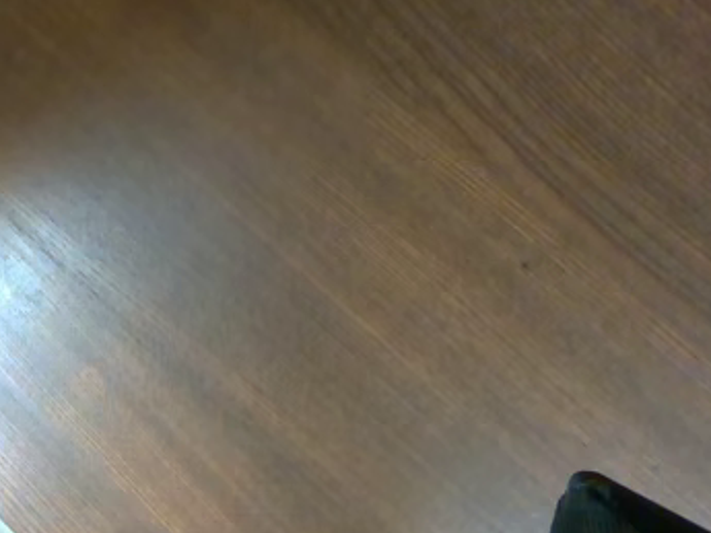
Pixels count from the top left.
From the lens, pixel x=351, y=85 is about 33.3 centimeters away.
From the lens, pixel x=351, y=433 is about 36.7 centimeters away.
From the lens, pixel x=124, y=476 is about 40.2 centimeters away.
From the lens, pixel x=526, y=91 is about 32.0 centimeters away.
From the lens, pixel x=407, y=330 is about 35.1 centimeters away.
